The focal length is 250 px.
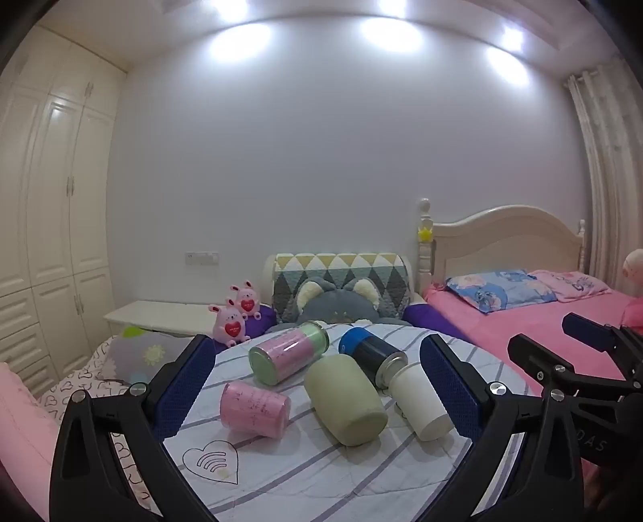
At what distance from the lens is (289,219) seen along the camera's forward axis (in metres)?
1.321

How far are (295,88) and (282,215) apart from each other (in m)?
0.770

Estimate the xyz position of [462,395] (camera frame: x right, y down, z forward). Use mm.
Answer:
(52, 47, 68)

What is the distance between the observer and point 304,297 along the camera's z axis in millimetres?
1083

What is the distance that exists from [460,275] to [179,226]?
1738 mm

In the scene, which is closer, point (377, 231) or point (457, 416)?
point (457, 416)

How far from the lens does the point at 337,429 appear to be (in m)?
0.220

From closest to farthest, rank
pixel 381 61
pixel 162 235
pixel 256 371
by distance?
1. pixel 256 371
2. pixel 381 61
3. pixel 162 235

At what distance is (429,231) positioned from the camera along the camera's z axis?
4.006 feet

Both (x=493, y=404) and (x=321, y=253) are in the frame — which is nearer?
(x=493, y=404)

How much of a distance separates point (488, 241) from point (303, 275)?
113.4 centimetres

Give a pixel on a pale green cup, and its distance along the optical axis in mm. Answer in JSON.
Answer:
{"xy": [346, 400], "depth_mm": 237}

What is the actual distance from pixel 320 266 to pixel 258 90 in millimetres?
1113

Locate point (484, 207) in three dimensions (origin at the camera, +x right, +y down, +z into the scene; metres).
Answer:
(1.028, -0.343, 1.236)

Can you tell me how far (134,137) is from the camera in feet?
4.199

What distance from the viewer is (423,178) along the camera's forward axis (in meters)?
1.231

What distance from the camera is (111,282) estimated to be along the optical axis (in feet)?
4.851

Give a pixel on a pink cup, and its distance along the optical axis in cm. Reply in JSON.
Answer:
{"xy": [253, 408], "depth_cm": 22.7}

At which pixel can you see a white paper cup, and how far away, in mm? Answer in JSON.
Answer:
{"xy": [417, 402], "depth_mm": 230}

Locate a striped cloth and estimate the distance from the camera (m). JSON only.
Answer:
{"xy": [321, 474], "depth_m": 0.182}

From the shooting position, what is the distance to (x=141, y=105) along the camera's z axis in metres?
1.231

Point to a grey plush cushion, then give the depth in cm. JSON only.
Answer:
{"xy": [334, 304], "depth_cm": 102.5}
